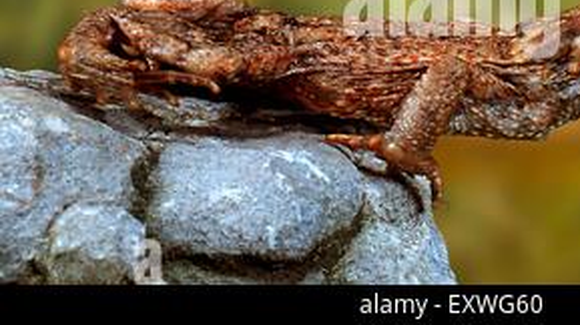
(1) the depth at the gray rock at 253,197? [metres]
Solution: 0.283 m
